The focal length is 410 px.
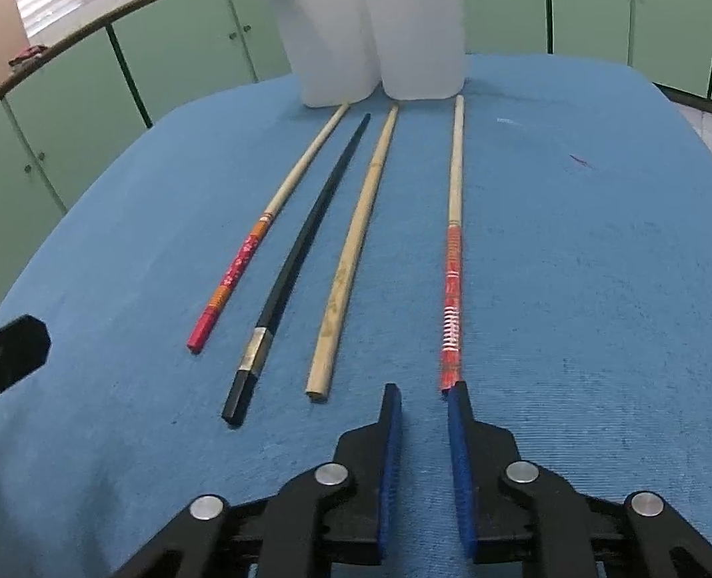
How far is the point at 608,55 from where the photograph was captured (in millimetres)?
1255

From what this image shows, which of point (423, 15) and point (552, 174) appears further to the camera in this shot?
point (423, 15)

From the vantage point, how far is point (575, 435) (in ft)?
0.344

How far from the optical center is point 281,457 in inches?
5.01

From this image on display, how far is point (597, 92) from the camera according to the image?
0.255m

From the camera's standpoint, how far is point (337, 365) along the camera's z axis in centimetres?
14.7

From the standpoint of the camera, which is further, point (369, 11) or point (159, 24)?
point (159, 24)

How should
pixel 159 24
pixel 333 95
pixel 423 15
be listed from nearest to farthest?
pixel 423 15 → pixel 333 95 → pixel 159 24

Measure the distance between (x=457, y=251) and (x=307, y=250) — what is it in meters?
0.071

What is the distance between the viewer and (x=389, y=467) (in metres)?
0.083

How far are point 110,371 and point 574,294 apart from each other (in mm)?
215

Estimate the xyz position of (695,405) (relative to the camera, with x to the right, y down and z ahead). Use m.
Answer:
(0.108, 0.039, 0.095)

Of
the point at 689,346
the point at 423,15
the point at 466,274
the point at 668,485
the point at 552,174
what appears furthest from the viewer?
the point at 423,15

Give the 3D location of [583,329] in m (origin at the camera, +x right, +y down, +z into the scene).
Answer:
(0.079, 0.015, 0.128)

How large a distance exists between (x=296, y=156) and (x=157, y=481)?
0.716 feet

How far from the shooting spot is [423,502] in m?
0.106

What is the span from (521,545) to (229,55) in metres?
1.718

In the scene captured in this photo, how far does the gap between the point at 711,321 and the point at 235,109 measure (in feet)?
1.453

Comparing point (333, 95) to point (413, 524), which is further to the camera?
point (333, 95)

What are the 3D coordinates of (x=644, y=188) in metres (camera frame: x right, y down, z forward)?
(0.147, -0.053, 0.169)

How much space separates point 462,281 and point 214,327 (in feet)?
0.361

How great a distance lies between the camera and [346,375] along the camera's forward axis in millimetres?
143

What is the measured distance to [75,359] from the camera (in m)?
0.193
